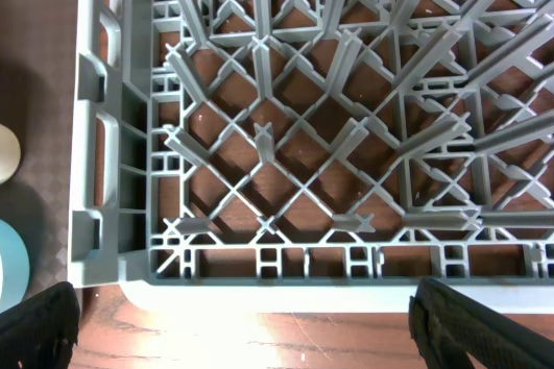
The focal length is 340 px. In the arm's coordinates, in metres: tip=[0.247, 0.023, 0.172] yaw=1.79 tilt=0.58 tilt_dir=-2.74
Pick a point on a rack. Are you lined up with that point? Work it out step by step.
Rack: at (327, 156)
Spot straight below the gripper: (266, 261)
Error right in the image ≈ 0.049 m
Error up in the image ≈ 0.083 m
Image right, in the arm's axes = (cos(yaw), sin(yaw)) = (cos(1.79), sin(1.79)) = (-0.217, 0.976)
Image up, in the arm's axes = (-sin(yaw), cos(yaw)) = (-0.976, -0.217)
Move = error right · image right + error up · image up = 0.049 · (-0.217, 0.976) + 0.083 · (-0.976, -0.217) = (-0.092, 0.030) m
Goal = tip + move = (0.247, 0.023) + (-0.092, 0.030) = (0.155, 0.053) m
Length of the move = √((-0.092)² + 0.030²) = 0.097 m
Lined up (within 0.02 m)? 0.097 ≥ 0.02, so no
